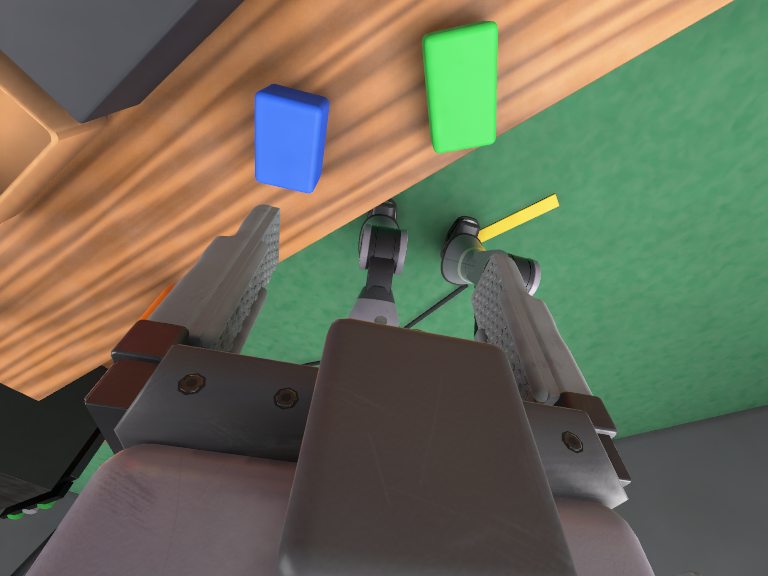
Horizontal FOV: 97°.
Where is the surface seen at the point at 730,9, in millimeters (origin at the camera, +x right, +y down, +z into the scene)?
(842, -677, 826)

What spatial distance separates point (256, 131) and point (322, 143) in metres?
0.05

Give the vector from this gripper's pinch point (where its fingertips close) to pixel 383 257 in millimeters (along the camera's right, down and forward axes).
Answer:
(-1, -53, 595)

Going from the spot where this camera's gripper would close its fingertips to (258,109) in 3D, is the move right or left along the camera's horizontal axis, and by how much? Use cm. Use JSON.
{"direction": "left", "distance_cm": 9.2}

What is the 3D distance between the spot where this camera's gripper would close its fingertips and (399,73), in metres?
0.20

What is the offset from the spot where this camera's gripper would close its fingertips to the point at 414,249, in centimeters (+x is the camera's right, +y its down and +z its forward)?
(11.5, -13.0, 111.7)

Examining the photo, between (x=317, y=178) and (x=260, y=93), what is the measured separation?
7.6cm

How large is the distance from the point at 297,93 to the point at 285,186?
72mm

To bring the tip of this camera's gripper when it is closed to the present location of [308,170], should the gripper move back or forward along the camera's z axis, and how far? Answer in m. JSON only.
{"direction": "forward", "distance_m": 0.120}

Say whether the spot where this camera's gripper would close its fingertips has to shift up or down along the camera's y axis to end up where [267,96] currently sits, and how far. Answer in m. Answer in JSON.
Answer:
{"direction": "up", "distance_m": 0.124}

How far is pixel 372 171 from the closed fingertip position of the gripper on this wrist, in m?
0.19

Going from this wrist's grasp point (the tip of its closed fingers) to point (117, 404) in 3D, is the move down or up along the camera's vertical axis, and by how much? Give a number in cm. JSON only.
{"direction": "down", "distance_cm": 3.8}

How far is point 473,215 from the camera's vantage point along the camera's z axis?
1.18m

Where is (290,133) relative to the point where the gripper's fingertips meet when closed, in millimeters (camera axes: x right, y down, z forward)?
(-71, -104, 103)

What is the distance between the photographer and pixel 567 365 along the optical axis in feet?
0.35

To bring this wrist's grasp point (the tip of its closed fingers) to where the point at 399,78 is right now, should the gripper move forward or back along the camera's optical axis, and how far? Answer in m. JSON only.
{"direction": "forward", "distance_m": 0.117}

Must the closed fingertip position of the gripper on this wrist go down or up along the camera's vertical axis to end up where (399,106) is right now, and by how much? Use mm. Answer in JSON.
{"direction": "up", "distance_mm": 139}

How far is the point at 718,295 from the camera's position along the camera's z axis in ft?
4.50

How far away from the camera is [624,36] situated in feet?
0.83

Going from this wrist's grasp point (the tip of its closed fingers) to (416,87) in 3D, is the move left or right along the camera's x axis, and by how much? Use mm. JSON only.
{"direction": "right", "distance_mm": 27}
